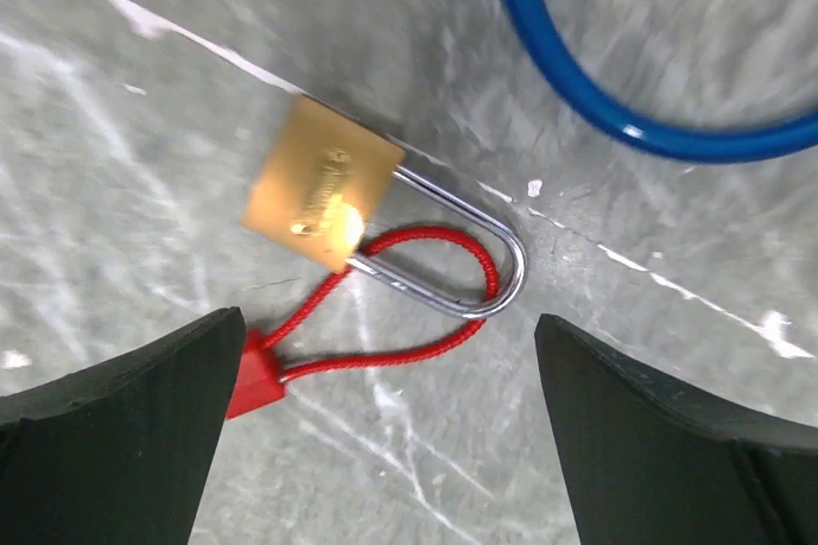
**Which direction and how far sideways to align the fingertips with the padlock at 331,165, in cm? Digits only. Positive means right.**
-2.4

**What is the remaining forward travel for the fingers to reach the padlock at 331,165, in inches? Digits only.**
2.7

